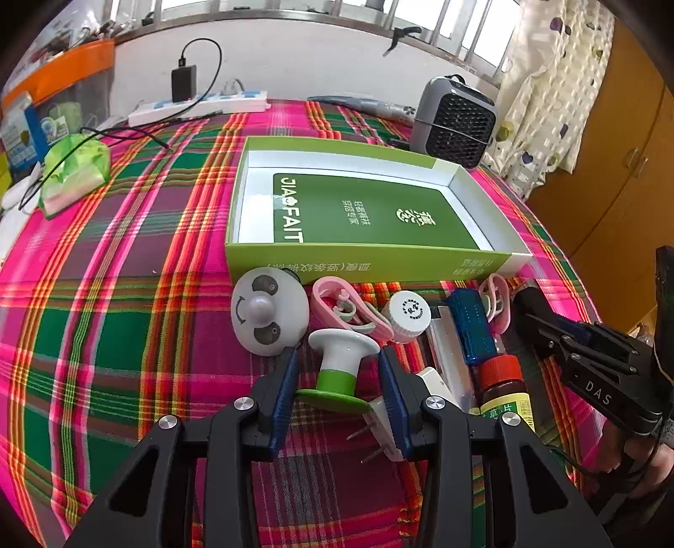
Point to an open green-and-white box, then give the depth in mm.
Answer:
(371, 257), 144 mm

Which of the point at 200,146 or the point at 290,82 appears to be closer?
the point at 200,146

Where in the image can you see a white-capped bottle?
(409, 316)

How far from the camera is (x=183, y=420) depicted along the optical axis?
9.5 cm

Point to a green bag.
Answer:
(74, 173)

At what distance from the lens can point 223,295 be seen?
0.140 metres

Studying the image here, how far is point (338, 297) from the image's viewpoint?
5.47 inches

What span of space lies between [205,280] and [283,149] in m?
0.147

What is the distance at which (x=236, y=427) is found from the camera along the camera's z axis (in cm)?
6.3

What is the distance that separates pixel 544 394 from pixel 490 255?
4.68 inches

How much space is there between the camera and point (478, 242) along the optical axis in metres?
0.226

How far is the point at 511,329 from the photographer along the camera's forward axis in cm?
17.1

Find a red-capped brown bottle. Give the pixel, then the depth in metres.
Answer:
[506, 388], 0.109 metres

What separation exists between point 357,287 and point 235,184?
0.337ft

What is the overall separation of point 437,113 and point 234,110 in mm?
310

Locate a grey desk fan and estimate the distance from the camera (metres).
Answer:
(455, 122), 0.259 metres

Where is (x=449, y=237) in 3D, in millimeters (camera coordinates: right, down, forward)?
(103, -45, 218)

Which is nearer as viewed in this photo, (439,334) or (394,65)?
(439,334)

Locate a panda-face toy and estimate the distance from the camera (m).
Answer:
(270, 312), 0.119 m

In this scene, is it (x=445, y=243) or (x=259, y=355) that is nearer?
(x=259, y=355)

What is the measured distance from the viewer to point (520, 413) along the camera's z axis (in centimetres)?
9.6

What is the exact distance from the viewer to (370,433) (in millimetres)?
112

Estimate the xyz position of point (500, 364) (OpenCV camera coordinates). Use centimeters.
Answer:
(9.3, 4.4, 12.1)
